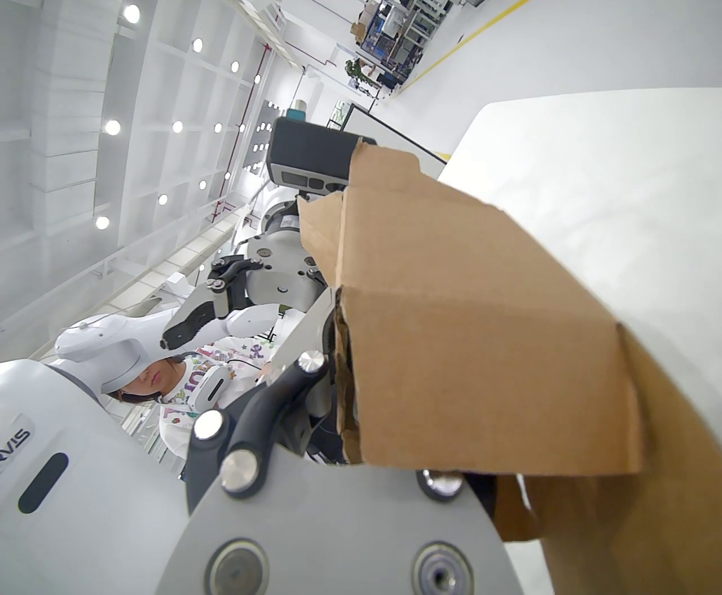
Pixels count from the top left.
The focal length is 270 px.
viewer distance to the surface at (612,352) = 6.2 cm
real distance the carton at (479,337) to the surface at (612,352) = 3.4 cm
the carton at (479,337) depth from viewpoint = 6.4 cm
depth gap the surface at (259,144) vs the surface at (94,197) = 184.5 cm
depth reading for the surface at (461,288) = 7.4 cm
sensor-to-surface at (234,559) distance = 4.4 cm
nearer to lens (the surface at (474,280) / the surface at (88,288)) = the surface at (474,280)
